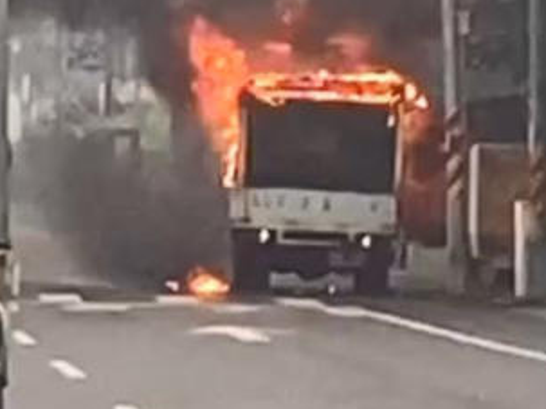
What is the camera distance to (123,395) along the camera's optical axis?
20894mm

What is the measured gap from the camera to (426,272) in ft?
145

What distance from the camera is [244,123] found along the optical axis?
40829 mm

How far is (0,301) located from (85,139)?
147 feet

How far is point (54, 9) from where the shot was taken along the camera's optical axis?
180 ft

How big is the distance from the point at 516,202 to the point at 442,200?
5096 mm

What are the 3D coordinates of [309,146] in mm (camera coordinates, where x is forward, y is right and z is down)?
(40423, 424, -680)

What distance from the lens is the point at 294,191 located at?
132ft

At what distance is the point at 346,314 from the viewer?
1284 inches

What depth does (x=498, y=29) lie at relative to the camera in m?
42.0

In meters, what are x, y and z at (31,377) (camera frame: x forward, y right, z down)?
(22.49, -1.57, 1.13)

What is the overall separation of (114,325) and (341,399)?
31.4 ft

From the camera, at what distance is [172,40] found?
52719 millimetres

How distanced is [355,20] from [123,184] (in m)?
7.37

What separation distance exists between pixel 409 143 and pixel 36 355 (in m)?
17.5

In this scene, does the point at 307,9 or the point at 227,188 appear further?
the point at 307,9

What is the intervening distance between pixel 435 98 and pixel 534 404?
82.3ft

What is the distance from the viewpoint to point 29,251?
54.2 m

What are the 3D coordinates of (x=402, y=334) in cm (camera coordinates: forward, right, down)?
(2873, 109, 109)
